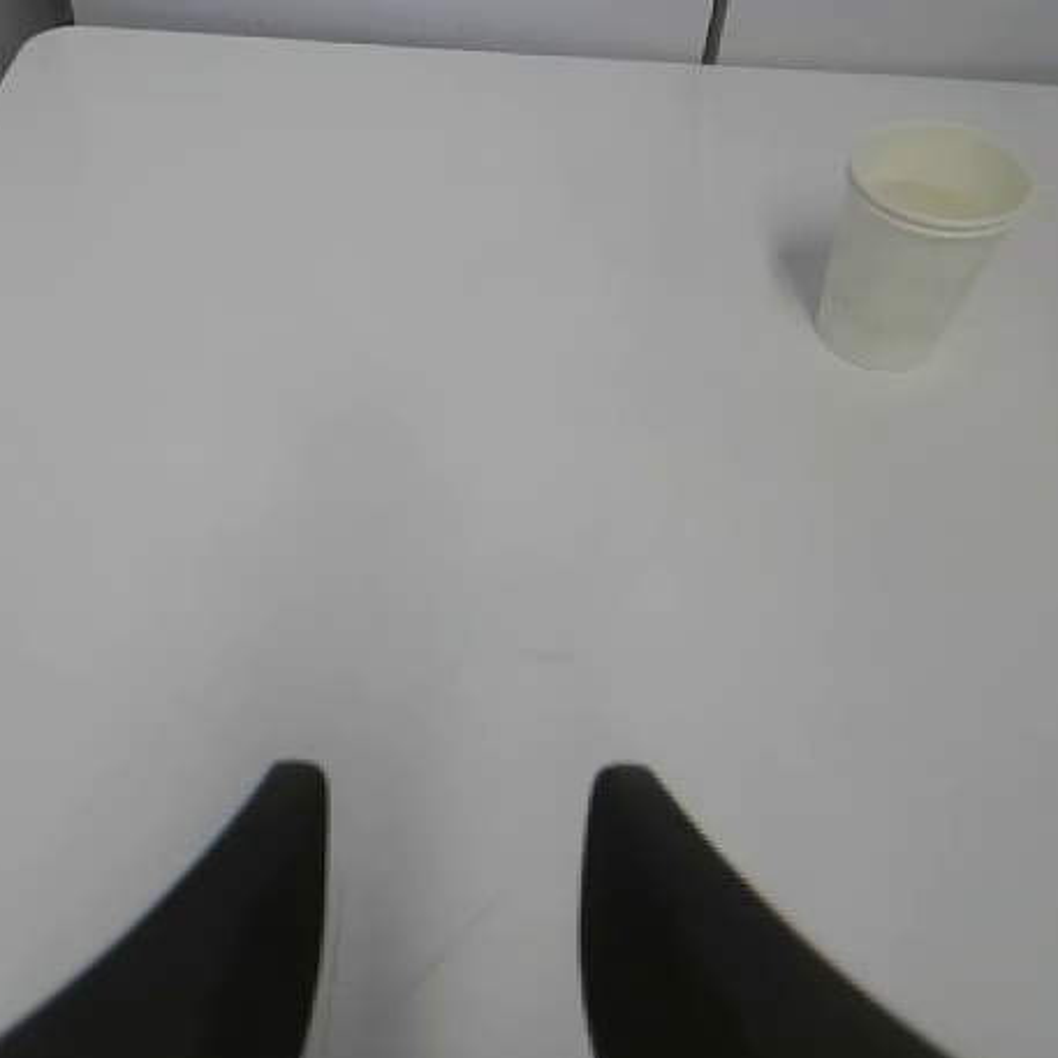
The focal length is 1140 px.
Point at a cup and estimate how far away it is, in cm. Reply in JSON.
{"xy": [936, 195], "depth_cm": 49.5}
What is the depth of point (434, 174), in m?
0.599
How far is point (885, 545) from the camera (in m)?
0.440
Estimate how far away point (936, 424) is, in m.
0.481
